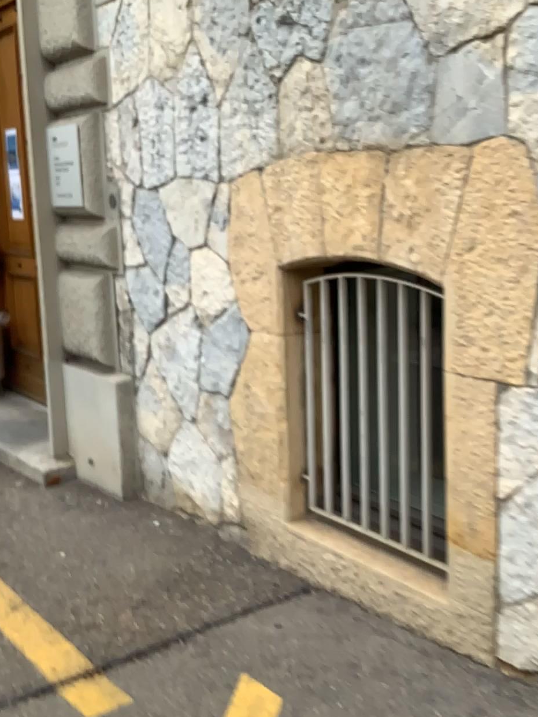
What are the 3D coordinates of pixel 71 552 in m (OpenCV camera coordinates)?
(-0.85, 0.83, 4.06)

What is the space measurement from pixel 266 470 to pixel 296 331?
593mm

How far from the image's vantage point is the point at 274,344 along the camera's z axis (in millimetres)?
3571

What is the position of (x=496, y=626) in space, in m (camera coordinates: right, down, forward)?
(0.66, 0.78, 2.73)

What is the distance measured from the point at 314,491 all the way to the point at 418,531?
0.42 m

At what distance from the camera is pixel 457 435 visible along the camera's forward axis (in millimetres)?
2754

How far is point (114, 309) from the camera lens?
4.60 meters

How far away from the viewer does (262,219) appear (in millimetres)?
3467

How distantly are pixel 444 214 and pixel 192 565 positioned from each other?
1882 mm

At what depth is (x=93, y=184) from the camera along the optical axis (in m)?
4.63

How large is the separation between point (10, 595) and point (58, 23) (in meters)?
2.88

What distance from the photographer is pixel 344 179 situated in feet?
10.0

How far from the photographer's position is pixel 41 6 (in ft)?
15.9

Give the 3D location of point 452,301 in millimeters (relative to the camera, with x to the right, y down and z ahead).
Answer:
(535, -166, 2699)

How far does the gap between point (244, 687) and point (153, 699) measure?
1.05 ft

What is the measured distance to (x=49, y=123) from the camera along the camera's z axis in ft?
16.2

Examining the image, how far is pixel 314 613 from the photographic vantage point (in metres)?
3.29
